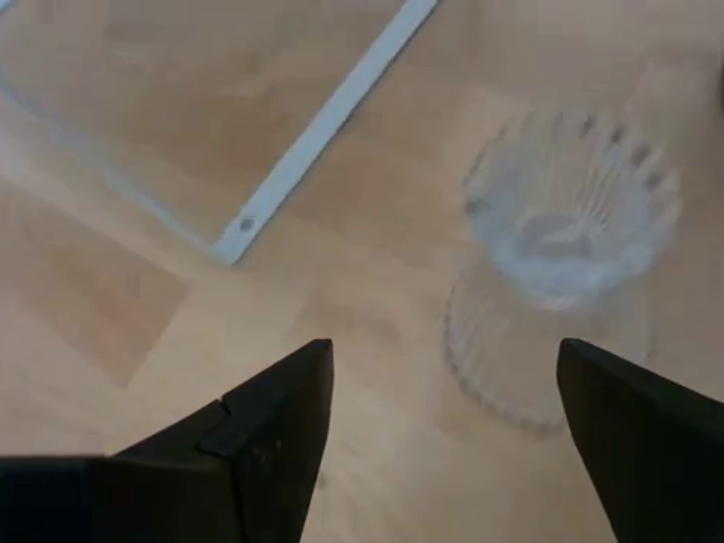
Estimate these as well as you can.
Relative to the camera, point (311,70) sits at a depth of 25.3 cm.
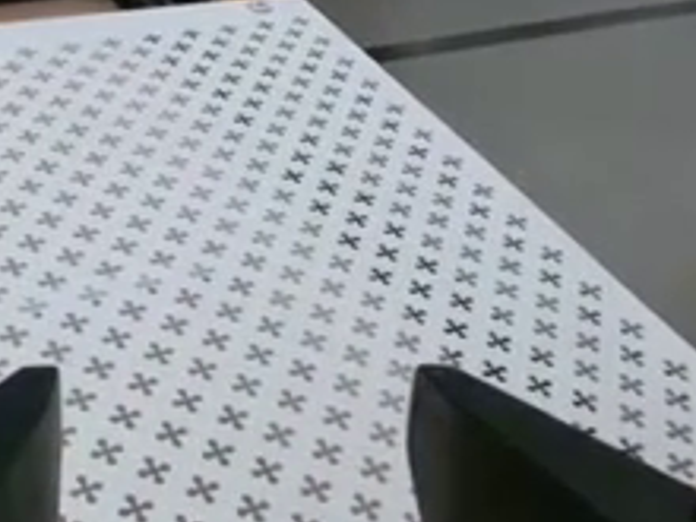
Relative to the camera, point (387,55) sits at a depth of 249.6 cm.
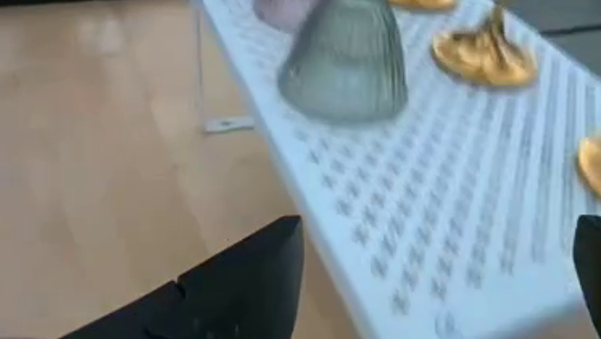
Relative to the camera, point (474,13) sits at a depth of 36.6 cm.
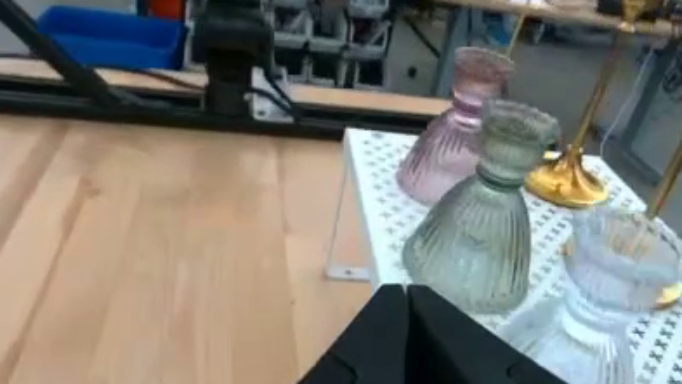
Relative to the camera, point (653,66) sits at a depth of 281.3 cm.
